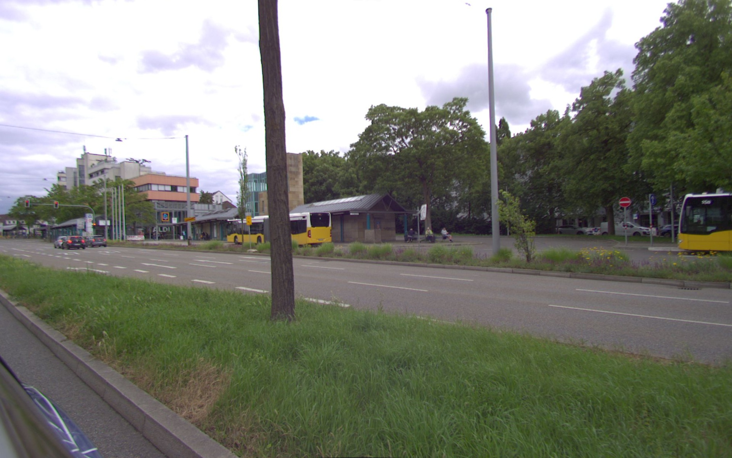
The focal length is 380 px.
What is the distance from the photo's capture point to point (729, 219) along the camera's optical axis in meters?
17.1

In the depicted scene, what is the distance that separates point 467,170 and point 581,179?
11.0m

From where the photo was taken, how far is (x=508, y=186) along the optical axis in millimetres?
47183

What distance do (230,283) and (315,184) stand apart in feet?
199

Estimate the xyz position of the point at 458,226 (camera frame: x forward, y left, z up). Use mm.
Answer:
(53982, -13899, 242)

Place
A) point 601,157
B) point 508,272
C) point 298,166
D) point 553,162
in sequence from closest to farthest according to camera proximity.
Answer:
point 508,272 < point 601,157 < point 553,162 < point 298,166

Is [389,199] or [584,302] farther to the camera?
[389,199]

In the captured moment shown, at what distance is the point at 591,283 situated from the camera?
11548 mm

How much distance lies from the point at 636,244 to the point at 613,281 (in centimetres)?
1622

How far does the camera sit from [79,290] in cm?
780

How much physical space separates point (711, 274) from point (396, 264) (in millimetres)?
11087

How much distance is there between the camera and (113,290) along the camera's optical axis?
770cm

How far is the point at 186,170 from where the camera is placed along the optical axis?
3756 centimetres

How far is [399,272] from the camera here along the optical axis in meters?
15.2

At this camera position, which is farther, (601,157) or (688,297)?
(601,157)

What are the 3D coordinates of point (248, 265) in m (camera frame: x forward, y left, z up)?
(19.40, 5.69, -1.87)

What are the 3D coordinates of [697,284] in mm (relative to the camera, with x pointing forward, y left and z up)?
(10837, -9614, -1575)

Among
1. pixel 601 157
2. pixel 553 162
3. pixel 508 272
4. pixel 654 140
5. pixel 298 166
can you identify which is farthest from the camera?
pixel 298 166

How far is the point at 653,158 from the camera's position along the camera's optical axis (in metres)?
20.9

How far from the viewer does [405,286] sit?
10.9 metres

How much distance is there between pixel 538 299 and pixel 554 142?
1608 inches

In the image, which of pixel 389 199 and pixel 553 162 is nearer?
pixel 389 199

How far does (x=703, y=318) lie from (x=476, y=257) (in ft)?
33.7
